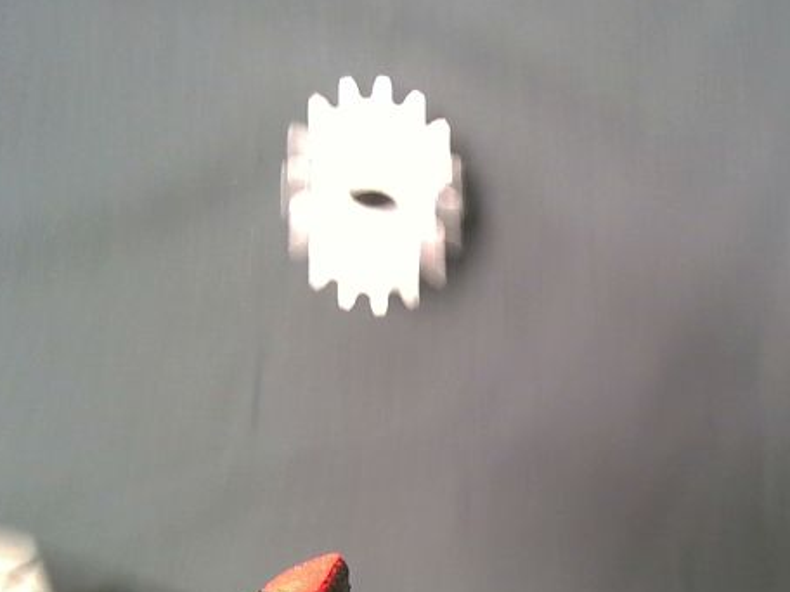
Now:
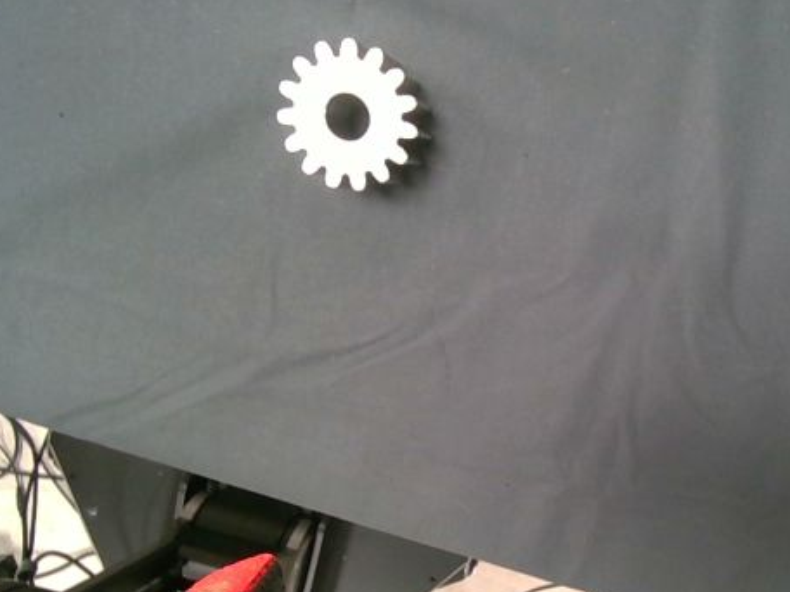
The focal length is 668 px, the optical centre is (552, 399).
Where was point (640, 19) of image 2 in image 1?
[747, 91]
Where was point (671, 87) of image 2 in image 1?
[775, 176]
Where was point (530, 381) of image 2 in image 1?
[567, 511]
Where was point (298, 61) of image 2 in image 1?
[315, 101]
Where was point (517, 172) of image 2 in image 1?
[576, 262]
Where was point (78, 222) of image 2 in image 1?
[14, 280]
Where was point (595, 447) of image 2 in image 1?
[637, 591]
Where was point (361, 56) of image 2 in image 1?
[396, 102]
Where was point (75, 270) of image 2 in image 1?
[5, 339]
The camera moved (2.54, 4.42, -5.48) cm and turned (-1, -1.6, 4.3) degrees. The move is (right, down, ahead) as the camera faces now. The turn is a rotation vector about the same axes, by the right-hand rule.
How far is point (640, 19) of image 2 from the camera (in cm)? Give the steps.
Match in image 1: (747, 91)
Lens distortion: small
Without the rotation = (747, 91) rotated by (1, 1.6, -4.3) degrees = (745, 59)
Shift in x = 745 - 640 = 105 px
Pixels from centre = 745 - 552 = 193 px
Depth = (focal length * move right - pixels from centre * move ahead) / shift = (668 * 2.54 - 193 * (-5.48)) / 105 = (1696.72 - (-1057.64)) / 105 = 2754.36 / 105 = 26.2 cm
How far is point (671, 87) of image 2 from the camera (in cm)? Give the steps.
Match in image 1: (775, 176)
Lens distortion: small
Without the rotation = (775, 176) rotated by (1, 1.6, -4.3) degrees = (779, 144)
Shift in x = 779 - 671 = 108 px
Pixels from centre = 779 - 552 = 227 px
Depth = (focal length * move right - pixels from centre * move ahead) / shift = (668 * 2.54 - 227 * (-5.48)) / 108 = (1696.72 - (-1243.96)) / 108 = 2940.68 / 108 = 27.2 cm
